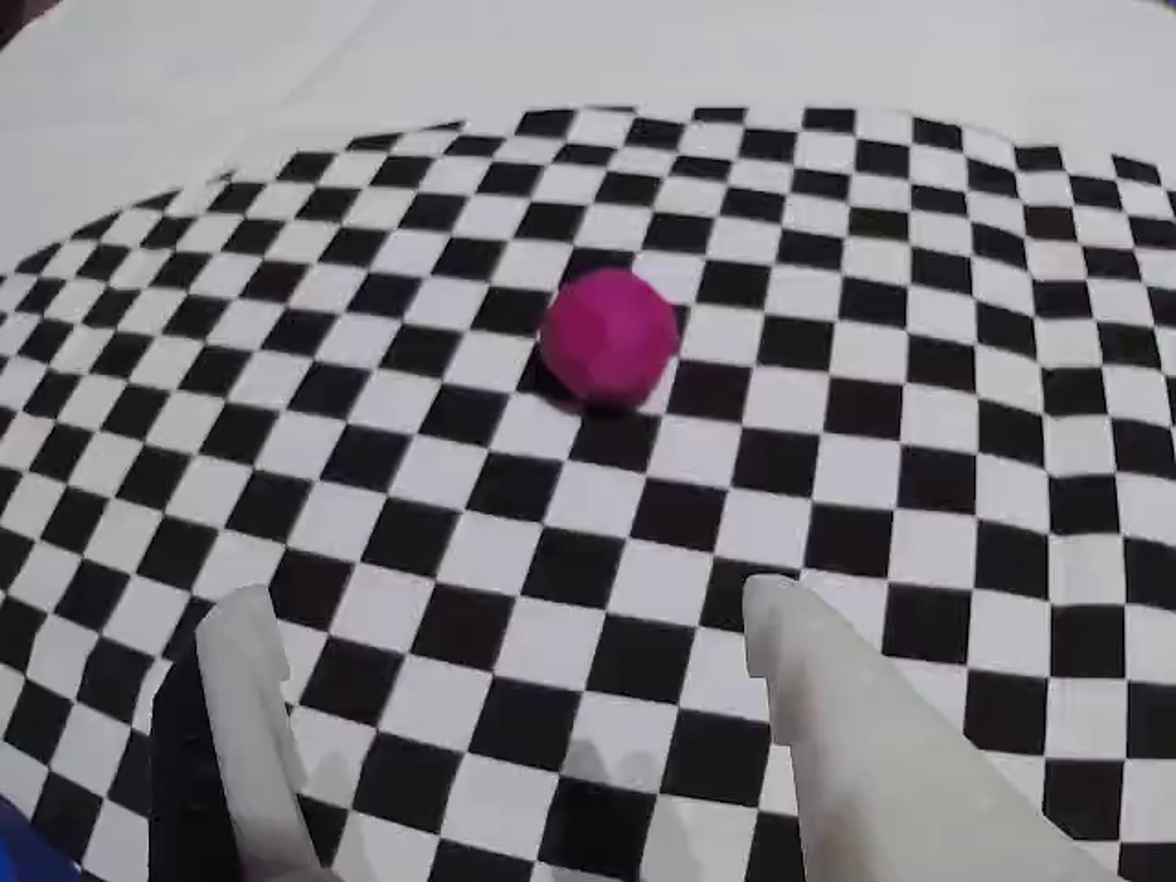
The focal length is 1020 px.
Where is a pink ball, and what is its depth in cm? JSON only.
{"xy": [610, 329], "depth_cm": 23.6}
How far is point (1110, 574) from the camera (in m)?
0.217
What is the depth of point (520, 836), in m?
0.182
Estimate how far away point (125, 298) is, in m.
0.292
